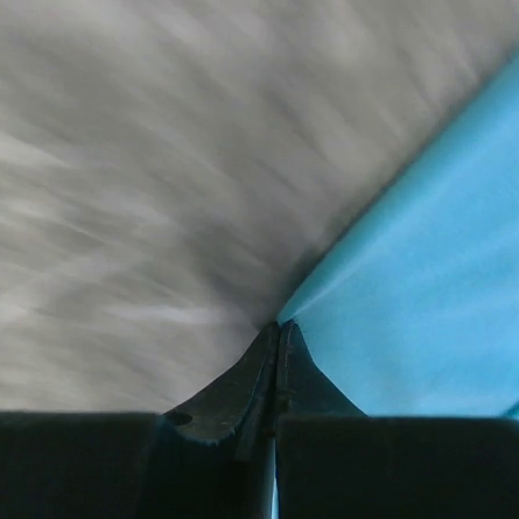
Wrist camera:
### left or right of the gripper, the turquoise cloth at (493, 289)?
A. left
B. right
B

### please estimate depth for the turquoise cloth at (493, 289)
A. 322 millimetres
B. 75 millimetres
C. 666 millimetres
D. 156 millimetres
D

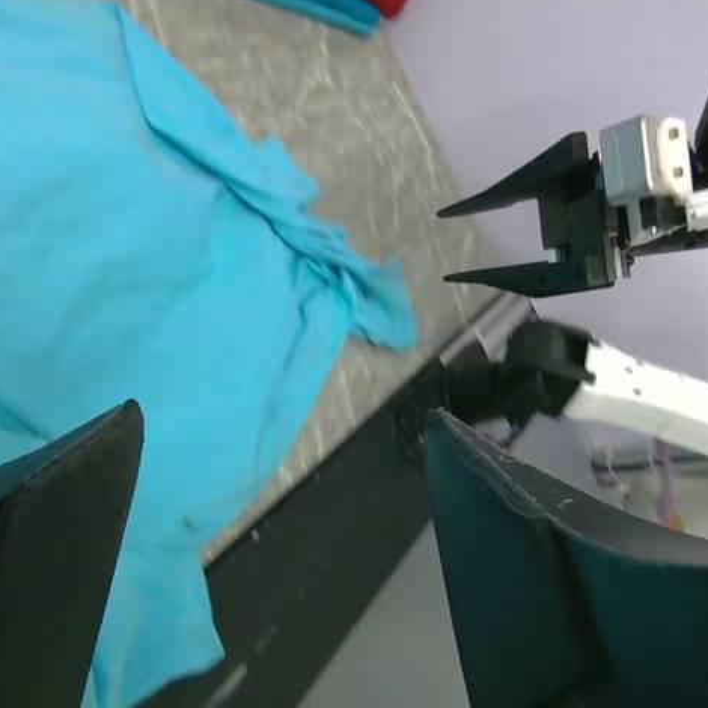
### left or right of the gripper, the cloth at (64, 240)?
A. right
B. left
B

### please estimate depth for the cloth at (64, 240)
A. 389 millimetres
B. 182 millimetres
A

